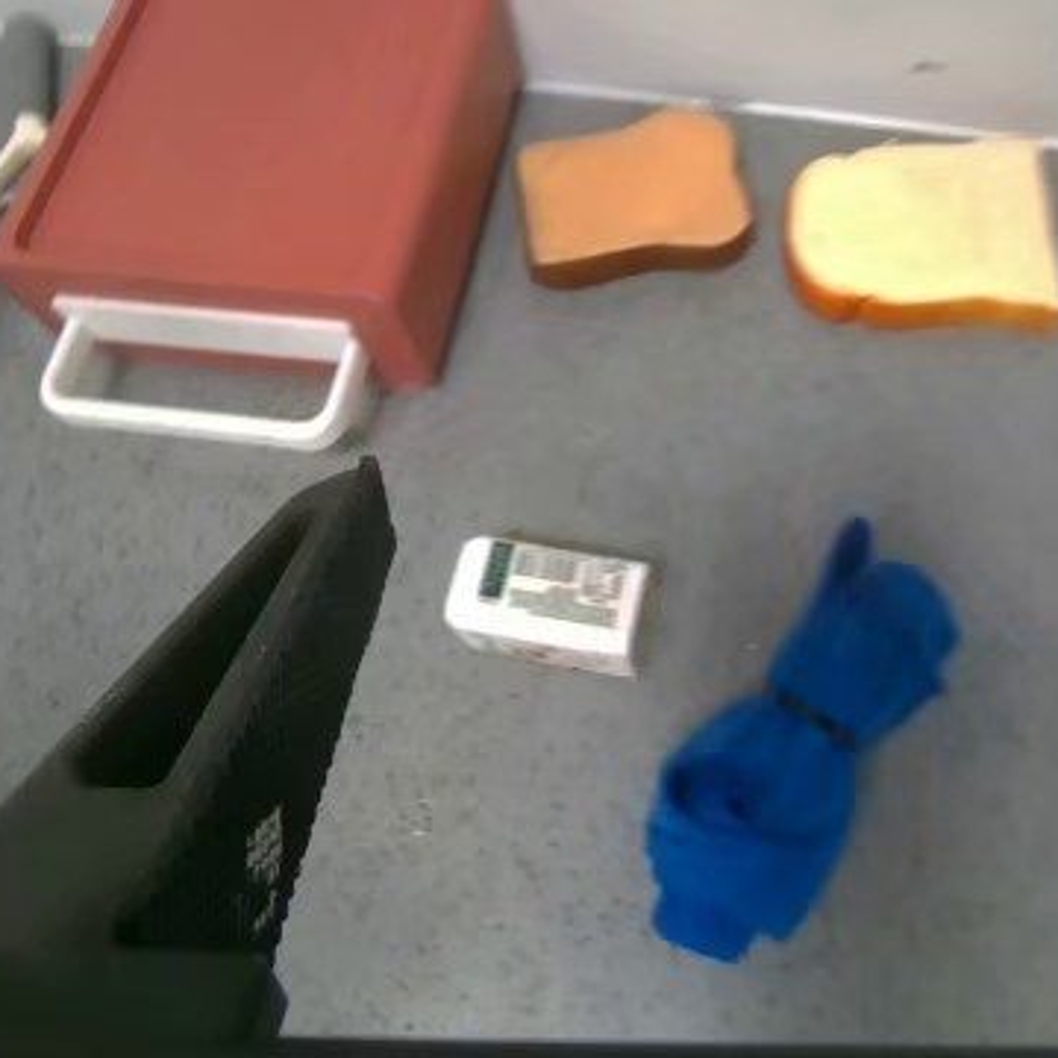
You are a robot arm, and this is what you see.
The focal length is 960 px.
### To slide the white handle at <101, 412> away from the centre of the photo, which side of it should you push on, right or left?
right

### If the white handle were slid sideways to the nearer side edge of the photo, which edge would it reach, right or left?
left

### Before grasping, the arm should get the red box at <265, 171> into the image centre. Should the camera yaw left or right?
left

